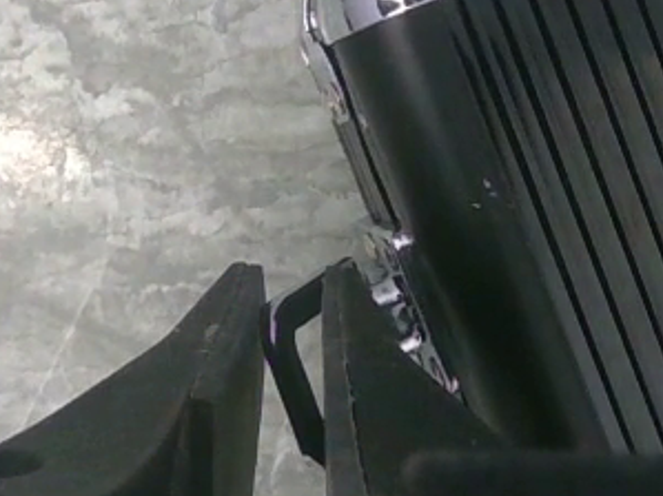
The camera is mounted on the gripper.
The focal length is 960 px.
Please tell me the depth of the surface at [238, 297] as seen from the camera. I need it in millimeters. Looks like 125 millimeters.
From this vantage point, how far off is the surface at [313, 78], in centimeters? Somewhere near 19.5 centimeters.
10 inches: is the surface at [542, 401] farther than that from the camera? no
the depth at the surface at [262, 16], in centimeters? I'd say 19.6 centimeters.
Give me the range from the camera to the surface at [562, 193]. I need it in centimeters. The surface at [562, 193] sits about 13.8 centimeters away.
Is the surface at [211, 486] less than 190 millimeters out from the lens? yes
